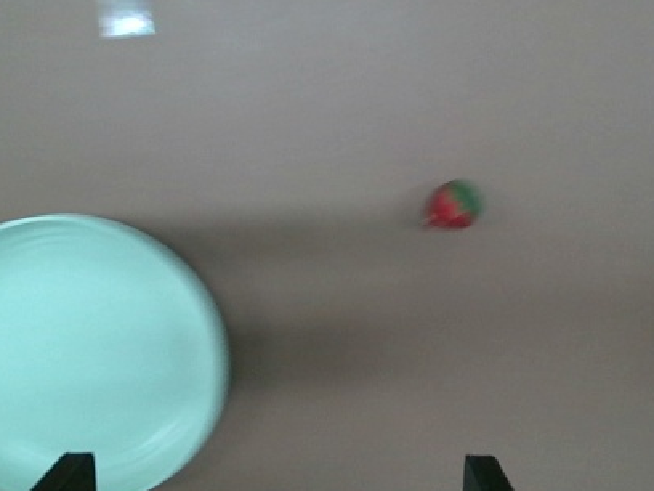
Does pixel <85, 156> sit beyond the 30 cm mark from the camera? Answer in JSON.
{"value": true}
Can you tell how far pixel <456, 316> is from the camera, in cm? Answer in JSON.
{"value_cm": 43.3}
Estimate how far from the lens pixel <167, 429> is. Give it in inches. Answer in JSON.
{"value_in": 16.5}
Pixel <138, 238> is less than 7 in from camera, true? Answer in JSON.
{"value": false}
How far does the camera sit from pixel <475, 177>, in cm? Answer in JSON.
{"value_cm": 41.4}
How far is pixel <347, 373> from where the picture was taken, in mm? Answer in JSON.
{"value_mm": 435}
